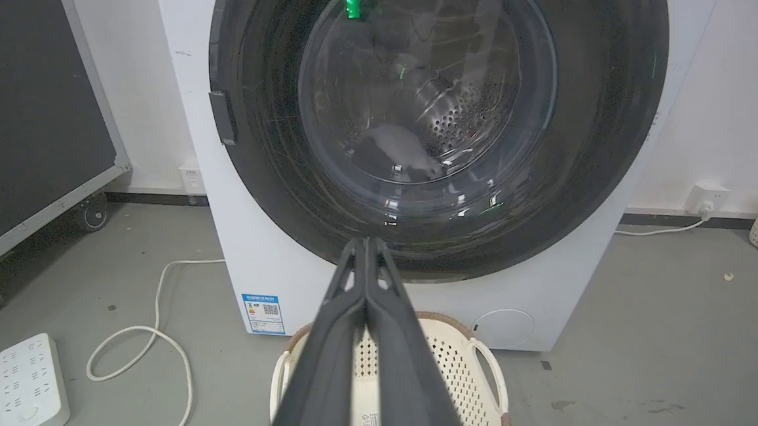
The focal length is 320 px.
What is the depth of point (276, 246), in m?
0.522
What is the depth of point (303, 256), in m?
0.529
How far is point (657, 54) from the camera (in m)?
0.294
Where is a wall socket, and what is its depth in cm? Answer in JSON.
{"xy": [708, 192], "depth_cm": 95.4}
